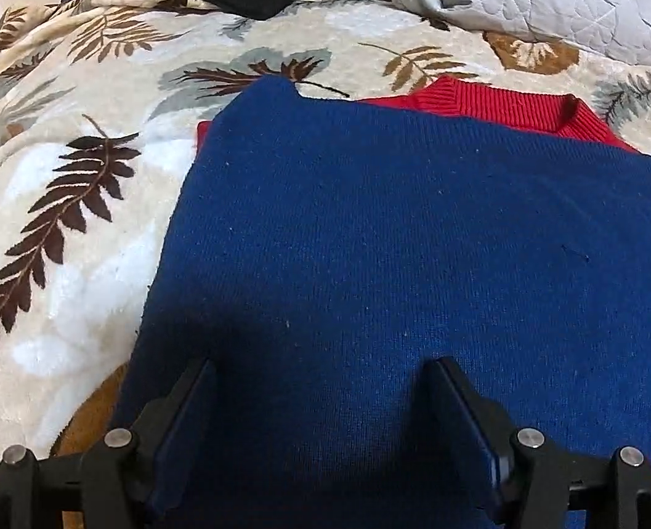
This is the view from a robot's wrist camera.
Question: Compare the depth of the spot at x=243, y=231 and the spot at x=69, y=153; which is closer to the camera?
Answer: The spot at x=243, y=231.

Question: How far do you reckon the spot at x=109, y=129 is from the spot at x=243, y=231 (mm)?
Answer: 170mm.

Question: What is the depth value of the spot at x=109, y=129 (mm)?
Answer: 229mm.

